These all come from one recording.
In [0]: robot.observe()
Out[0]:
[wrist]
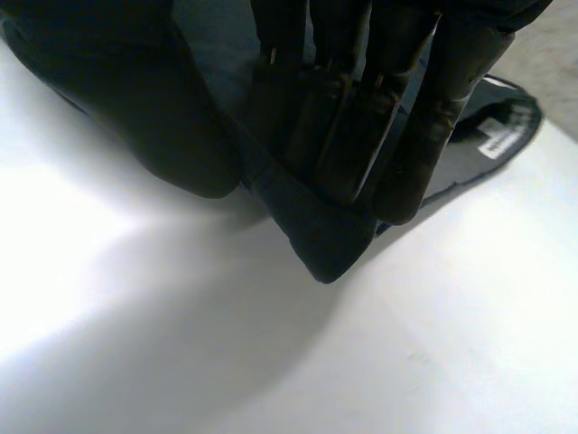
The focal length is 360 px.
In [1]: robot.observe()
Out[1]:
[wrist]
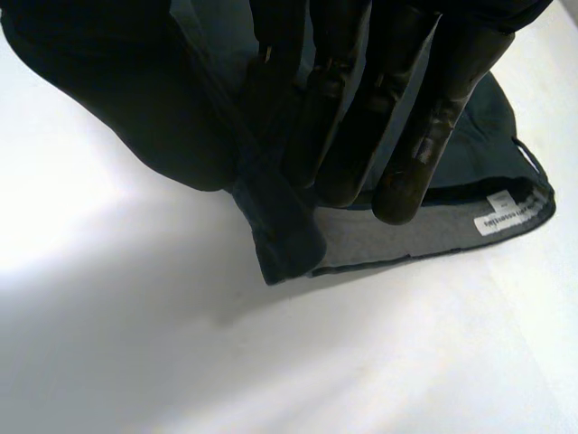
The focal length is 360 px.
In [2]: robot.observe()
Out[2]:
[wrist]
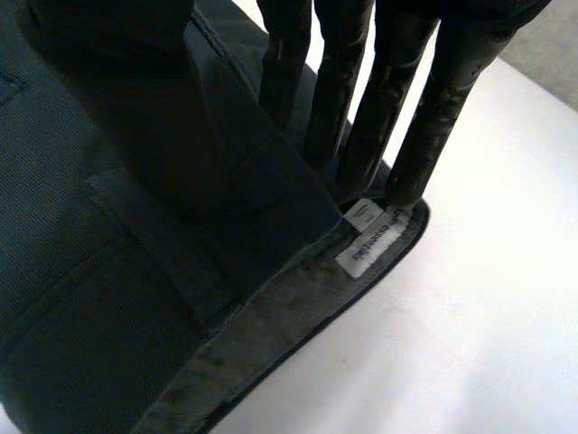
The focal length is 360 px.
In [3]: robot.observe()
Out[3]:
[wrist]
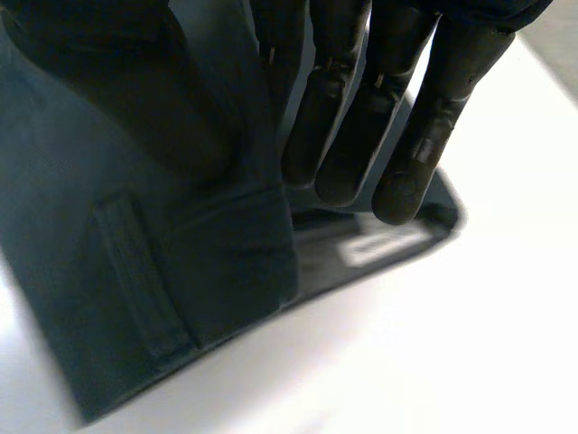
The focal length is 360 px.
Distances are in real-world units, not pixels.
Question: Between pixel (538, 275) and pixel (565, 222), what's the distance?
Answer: 0.106 metres

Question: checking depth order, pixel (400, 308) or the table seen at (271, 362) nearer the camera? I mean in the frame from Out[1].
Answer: The table seen at (271, 362)

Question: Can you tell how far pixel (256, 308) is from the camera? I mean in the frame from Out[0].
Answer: 0.160 metres

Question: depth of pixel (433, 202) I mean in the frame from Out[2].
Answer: 0.286 metres

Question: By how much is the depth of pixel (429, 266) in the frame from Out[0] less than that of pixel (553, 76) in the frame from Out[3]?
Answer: 0.338 metres

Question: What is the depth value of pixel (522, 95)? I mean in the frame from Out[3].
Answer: 0.479 metres

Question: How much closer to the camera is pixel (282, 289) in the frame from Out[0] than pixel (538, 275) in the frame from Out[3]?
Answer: 0.149 metres

